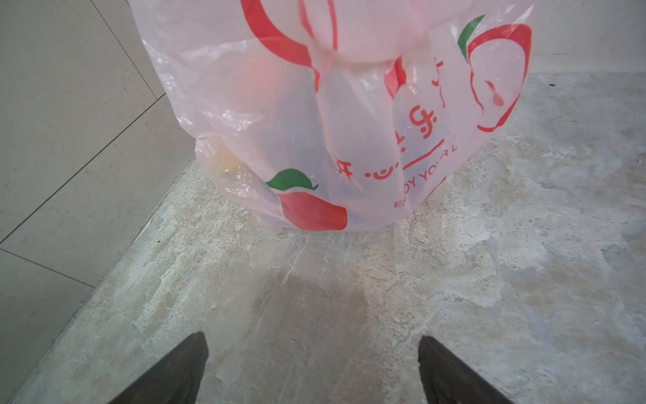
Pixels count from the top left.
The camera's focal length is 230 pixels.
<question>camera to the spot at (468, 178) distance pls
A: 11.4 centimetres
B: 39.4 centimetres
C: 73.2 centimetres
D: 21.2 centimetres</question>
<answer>D</answer>
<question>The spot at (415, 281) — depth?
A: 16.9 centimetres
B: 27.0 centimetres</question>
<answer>A</answer>
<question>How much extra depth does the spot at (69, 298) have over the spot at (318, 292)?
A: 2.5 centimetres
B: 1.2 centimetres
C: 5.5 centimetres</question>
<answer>C</answer>
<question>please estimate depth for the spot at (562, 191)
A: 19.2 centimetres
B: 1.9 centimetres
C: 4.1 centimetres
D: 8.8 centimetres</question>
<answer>A</answer>
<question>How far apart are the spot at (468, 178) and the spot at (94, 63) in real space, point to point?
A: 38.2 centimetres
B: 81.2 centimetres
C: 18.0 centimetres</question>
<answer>A</answer>
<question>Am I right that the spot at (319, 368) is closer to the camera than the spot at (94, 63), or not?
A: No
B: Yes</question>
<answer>B</answer>
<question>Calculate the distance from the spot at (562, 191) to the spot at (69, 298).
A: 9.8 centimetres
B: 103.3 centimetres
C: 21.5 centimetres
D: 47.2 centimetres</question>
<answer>D</answer>
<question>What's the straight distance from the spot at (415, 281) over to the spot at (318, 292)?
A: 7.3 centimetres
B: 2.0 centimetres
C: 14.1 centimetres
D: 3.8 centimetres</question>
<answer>A</answer>
